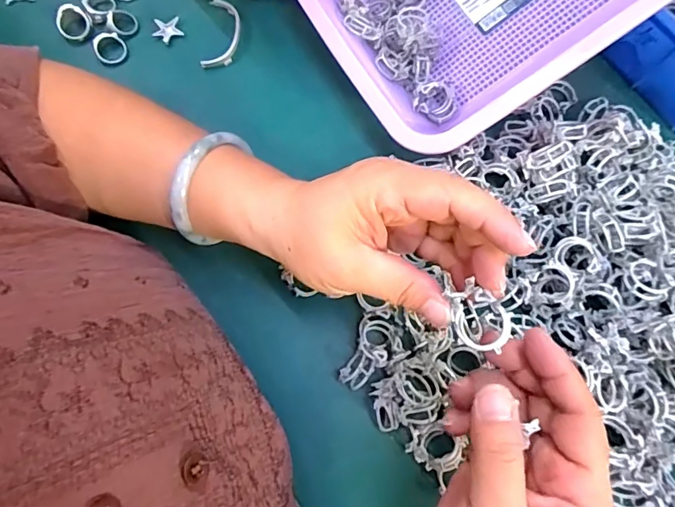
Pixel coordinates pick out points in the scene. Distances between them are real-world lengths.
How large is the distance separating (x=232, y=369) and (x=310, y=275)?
0.074 meters

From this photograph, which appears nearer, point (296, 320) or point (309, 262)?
point (309, 262)

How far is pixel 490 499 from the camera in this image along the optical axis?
0.202 meters

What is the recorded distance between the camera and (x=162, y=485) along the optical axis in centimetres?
20.5

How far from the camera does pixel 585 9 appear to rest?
0.332m

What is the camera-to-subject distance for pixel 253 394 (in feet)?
0.885

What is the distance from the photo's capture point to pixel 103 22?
1.198 ft

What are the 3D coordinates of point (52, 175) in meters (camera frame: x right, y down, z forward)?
(-0.152, -0.043, 0.254)

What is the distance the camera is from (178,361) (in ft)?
0.777

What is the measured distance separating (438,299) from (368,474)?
149mm

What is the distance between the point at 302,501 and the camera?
315 mm

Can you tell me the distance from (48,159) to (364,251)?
17.5cm

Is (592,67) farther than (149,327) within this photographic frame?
Yes

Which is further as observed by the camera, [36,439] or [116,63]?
[116,63]

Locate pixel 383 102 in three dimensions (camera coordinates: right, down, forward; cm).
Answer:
(3.3, -10.9, 32.8)

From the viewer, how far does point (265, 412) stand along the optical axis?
271 mm

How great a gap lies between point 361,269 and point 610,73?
1.023 ft

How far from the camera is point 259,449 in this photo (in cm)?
26.2

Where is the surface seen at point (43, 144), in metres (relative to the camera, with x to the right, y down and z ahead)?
(-0.154, -0.059, 0.248)

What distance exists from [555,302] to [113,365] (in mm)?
251

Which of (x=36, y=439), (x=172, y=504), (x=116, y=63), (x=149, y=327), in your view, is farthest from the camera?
(x=116, y=63)

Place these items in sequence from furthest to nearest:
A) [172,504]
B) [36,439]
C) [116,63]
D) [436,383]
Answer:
[116,63], [436,383], [172,504], [36,439]

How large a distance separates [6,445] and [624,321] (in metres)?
0.317
